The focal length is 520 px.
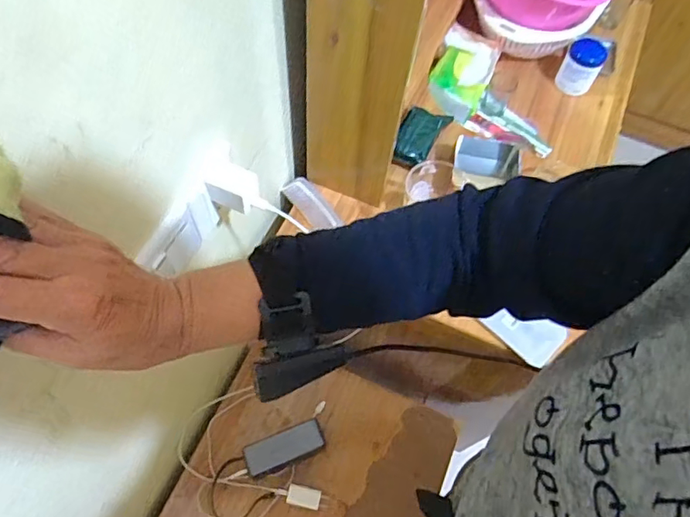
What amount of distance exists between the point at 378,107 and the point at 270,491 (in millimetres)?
615

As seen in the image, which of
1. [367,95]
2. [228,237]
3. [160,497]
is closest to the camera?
[228,237]

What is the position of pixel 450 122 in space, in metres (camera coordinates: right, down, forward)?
(0.172, -0.221, 0.846)

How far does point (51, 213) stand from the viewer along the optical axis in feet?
1.050

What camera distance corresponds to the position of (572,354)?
37.1cm

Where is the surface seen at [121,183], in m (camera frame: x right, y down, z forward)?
(-0.186, -0.062, 0.432)

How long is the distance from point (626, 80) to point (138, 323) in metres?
1.235

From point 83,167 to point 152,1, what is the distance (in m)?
0.145

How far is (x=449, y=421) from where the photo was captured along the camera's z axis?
914 mm

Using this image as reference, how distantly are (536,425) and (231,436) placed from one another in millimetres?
653

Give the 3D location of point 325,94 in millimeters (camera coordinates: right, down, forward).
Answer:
(-29, -243, 772)

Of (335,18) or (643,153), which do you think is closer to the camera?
(335,18)

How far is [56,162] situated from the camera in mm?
355

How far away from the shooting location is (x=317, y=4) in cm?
71.9

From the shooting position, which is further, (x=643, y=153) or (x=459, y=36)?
(x=643, y=153)

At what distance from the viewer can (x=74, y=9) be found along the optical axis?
328 mm

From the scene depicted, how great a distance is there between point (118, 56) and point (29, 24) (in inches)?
3.23

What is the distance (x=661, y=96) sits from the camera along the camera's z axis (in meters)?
1.702

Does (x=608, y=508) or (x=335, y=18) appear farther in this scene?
(x=335, y=18)

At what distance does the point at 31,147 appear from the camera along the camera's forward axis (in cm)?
33.0

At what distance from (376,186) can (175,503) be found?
0.586 m

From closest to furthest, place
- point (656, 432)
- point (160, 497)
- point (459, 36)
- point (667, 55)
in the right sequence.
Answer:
point (656, 432) → point (160, 497) → point (459, 36) → point (667, 55)

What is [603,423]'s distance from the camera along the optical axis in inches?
10.93
